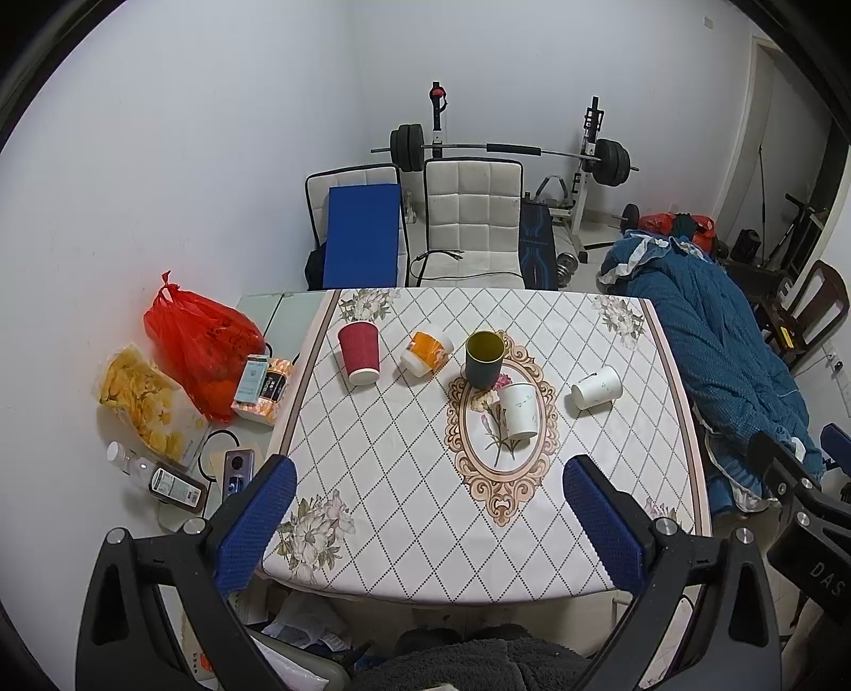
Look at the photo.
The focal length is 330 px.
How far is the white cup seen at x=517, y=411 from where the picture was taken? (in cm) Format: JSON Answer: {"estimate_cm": 53.3}
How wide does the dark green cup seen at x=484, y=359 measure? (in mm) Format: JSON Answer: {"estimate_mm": 63}
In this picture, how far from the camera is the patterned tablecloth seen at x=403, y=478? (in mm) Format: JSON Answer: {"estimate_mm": 534}
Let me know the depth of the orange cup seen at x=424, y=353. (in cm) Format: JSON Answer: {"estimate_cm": 60.8}
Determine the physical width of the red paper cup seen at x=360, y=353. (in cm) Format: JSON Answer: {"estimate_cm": 7.4}
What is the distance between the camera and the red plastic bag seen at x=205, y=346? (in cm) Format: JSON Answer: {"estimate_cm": 55.9}
